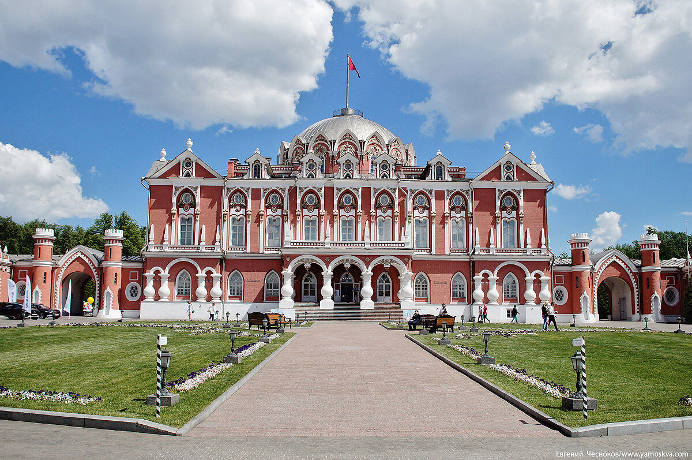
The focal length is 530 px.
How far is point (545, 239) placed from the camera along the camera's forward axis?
4397 centimetres

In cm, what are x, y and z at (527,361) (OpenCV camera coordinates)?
(572, 411, 1669)

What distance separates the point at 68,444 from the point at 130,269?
37.9 meters

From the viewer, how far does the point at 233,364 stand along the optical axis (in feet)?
49.5

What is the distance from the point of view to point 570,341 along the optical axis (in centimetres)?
2359

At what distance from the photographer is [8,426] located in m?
8.91

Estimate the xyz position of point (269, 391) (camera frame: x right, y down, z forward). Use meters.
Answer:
(-1.73, 3.65, 12.06)

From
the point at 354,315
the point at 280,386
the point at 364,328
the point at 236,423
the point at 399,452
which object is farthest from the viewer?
the point at 354,315

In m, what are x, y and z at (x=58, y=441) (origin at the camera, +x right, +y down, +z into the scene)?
(-4.41, 3.24, 8.16)

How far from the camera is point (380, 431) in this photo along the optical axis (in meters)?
8.94

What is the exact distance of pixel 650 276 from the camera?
45.8 m

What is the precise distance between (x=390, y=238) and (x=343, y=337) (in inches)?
803

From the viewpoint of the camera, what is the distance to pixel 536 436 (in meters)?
8.79

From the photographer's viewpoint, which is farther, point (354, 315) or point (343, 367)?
point (354, 315)

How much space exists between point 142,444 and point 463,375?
895 cm

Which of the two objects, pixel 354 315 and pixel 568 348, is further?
pixel 354 315

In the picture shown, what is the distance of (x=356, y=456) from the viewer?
7.62 m

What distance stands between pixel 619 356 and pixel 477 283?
24580 millimetres

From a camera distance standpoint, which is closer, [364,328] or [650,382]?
[650,382]

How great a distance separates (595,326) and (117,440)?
34.4 meters

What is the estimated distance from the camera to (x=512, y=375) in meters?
13.6

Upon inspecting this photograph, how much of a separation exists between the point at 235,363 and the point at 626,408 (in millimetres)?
9915

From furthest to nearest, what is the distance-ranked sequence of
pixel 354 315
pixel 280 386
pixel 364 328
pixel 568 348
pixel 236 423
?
pixel 354 315, pixel 364 328, pixel 568 348, pixel 280 386, pixel 236 423
